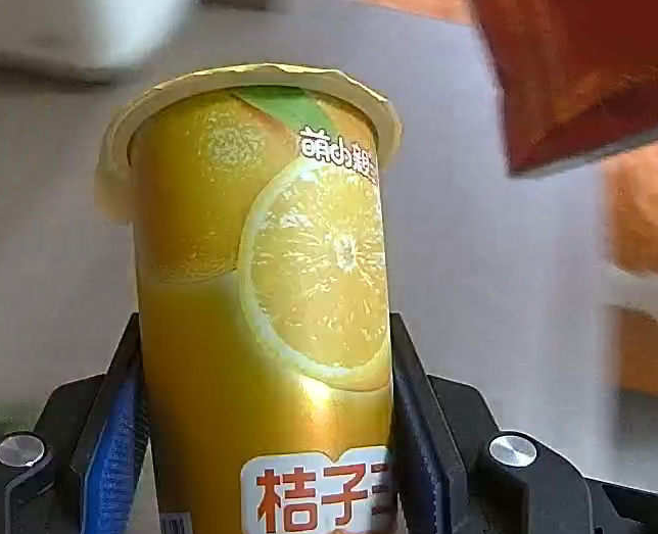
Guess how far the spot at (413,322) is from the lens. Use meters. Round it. 0.26
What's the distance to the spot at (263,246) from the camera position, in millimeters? 90
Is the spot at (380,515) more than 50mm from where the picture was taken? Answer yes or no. Yes.
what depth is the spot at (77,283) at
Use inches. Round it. 10
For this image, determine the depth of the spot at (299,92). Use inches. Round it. 4
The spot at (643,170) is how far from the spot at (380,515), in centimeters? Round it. 78
